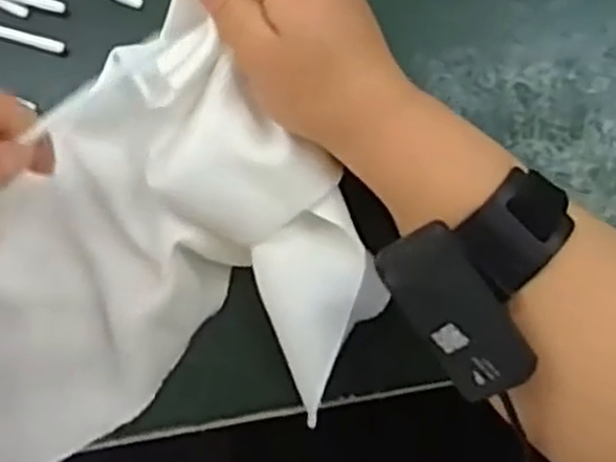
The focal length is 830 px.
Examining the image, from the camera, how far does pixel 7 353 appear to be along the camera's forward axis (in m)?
0.399

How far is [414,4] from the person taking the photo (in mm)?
422

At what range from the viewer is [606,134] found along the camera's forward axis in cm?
41.6

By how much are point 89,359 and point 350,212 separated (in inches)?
5.54

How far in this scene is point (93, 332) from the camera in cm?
39.2

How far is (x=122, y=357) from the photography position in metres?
0.384

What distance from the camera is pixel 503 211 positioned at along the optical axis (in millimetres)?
336

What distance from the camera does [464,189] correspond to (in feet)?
1.109

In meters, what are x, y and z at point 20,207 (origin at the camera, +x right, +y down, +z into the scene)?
(-0.138, -0.012, 0.393)

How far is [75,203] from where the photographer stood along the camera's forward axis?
39.1 cm

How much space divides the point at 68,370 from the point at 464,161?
208mm

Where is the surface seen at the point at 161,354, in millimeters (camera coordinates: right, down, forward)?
(-68, 56, 388)

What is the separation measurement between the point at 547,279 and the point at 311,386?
4.52 inches

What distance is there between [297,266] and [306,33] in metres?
0.104

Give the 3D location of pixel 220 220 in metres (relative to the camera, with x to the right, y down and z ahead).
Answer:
(-0.039, -0.005, 0.365)

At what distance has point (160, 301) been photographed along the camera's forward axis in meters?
0.373
